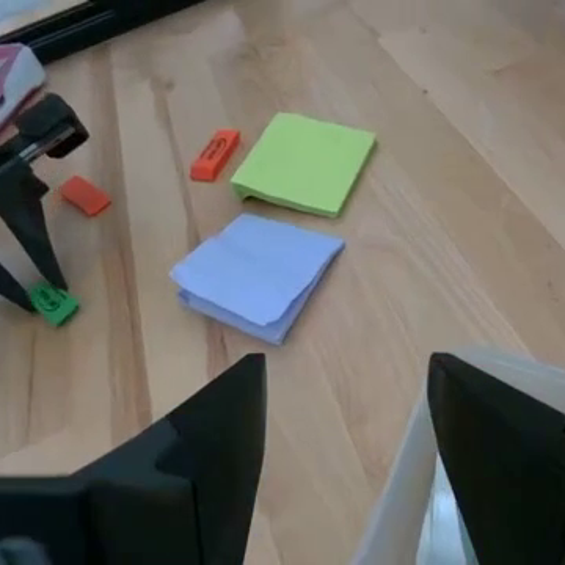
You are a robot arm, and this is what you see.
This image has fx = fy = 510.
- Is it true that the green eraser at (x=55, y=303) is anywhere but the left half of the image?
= no
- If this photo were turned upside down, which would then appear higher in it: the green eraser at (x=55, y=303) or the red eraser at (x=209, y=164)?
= the green eraser
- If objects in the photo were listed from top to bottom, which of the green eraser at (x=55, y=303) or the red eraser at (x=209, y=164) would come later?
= the green eraser
